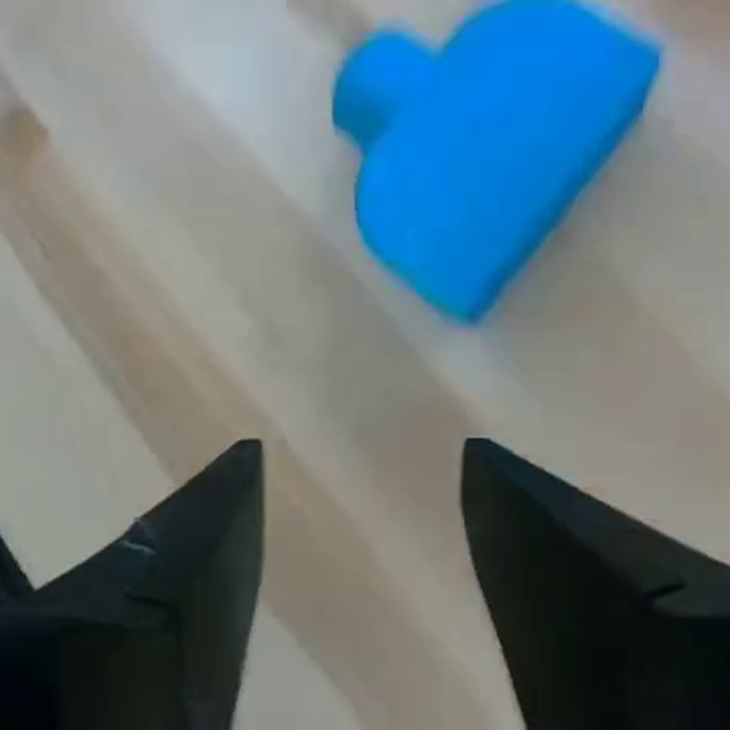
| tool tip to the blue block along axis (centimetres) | 4.4 |
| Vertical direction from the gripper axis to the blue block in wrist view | up |
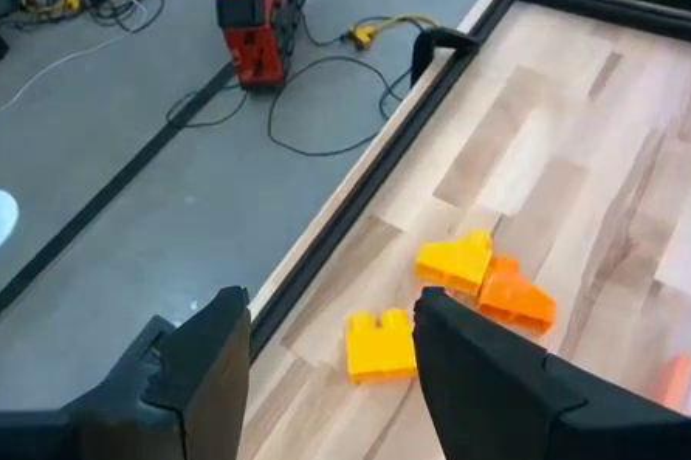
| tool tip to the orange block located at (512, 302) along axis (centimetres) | 29.7 |
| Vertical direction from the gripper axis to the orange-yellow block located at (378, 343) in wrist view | down |
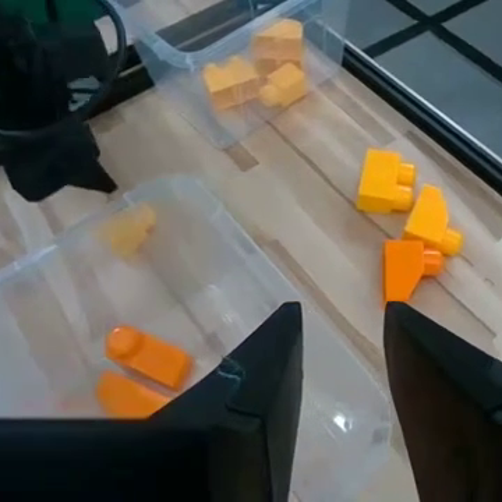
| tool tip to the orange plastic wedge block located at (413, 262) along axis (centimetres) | 30.7 |
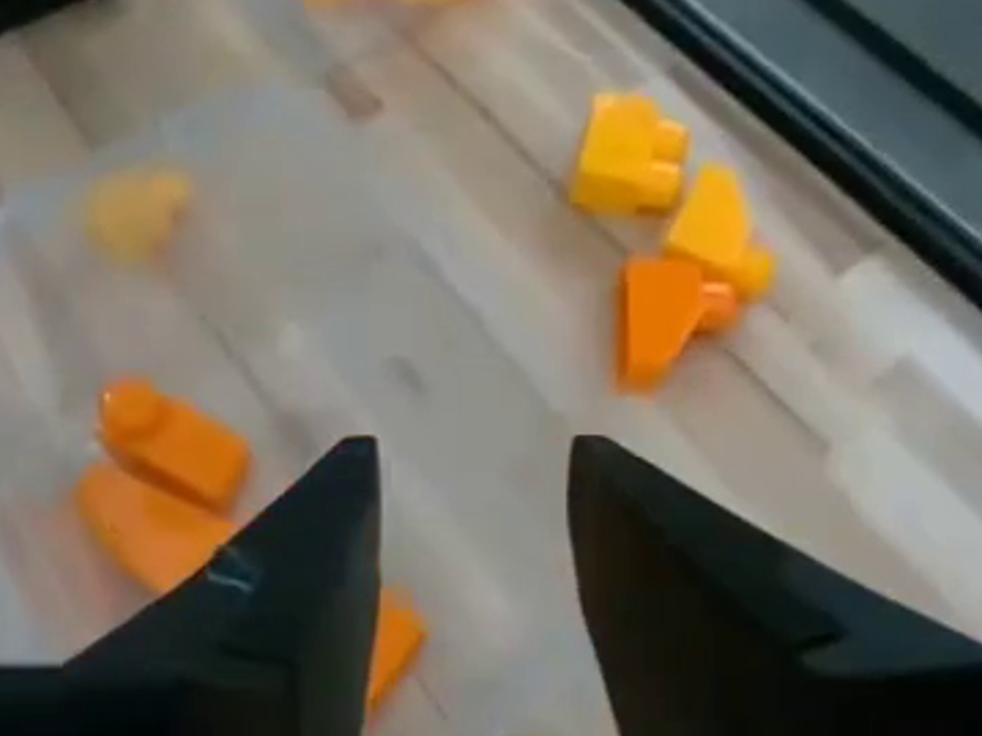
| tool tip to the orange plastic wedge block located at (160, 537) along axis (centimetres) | 23.5 |
